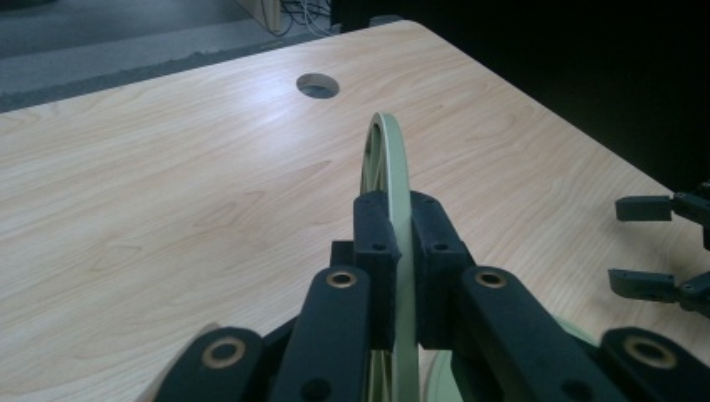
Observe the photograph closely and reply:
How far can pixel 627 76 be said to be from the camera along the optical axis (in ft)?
1.988

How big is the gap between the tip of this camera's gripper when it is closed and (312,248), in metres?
0.176

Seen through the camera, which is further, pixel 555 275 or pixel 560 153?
pixel 560 153

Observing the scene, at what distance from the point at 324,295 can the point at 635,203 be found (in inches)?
14.66

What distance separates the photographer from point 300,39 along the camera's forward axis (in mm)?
1612

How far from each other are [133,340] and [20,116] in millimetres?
238

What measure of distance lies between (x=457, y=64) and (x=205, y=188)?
384 mm

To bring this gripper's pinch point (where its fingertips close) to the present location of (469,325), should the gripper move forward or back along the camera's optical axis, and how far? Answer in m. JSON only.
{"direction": "back", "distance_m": 0.045}

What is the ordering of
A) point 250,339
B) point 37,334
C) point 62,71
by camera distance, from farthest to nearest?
point 62,71 > point 37,334 > point 250,339

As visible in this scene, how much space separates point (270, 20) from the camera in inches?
62.19

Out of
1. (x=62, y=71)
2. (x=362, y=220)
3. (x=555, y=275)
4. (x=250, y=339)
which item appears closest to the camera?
(x=250, y=339)

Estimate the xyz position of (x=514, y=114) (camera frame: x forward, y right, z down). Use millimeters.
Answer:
(452, 199, -108)

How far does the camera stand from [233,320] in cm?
23.7

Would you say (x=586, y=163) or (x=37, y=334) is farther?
(x=586, y=163)

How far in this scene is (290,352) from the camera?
2.16 inches

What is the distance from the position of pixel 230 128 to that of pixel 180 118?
48 mm

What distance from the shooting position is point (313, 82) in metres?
0.422

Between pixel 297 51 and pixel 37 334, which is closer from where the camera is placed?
pixel 37 334

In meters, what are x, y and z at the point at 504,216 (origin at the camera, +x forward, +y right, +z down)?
(0.339, 0.140, 0.015)

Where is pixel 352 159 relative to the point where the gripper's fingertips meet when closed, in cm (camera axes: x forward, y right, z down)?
(23.8, -1.2, -4.7)

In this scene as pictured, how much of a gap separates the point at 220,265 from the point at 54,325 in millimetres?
99

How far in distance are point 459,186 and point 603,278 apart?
147 mm

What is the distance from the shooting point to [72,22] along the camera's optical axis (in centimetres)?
140.6

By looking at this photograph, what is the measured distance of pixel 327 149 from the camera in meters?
0.354

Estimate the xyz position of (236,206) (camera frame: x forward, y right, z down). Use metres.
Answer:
(0.293, -0.096, 0.004)

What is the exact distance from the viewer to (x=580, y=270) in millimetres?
316

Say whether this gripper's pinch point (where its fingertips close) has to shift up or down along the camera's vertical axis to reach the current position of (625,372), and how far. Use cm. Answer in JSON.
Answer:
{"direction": "down", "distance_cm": 1.8}
